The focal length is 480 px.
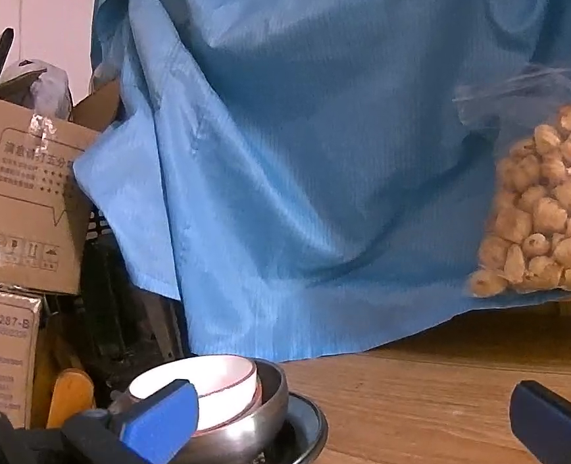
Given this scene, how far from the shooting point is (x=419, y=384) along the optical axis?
0.392 metres

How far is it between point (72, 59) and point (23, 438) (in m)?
3.266

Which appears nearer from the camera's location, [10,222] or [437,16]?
[437,16]

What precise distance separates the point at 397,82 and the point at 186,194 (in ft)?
0.801

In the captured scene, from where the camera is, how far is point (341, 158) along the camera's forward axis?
512 millimetres

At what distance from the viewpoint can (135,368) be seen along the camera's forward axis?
691 mm

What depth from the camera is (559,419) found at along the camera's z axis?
3.49 inches

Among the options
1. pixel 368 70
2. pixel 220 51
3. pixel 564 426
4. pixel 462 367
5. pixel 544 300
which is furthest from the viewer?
pixel 220 51

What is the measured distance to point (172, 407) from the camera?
0.370ft

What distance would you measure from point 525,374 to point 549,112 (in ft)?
0.728

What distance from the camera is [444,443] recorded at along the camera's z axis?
29.0 centimetres

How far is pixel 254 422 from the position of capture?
269mm

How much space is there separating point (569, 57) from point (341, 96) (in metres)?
0.235

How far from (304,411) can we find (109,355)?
1.861ft

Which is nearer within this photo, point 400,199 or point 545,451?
point 545,451

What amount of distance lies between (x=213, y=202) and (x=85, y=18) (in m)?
3.033

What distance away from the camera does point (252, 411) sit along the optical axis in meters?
0.287

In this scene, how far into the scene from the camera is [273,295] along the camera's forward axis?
56.5 centimetres

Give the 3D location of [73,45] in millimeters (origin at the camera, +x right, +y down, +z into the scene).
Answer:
(-1419, -1221, 2829)

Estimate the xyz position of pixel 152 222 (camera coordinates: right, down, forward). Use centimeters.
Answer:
(-13.8, -1.1, 49.3)

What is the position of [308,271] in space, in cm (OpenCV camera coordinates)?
(2.7, 4.5, 56.2)

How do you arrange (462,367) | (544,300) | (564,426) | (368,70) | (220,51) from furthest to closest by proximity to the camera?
(220,51), (368,70), (462,367), (544,300), (564,426)

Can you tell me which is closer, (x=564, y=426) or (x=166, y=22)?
(x=564, y=426)
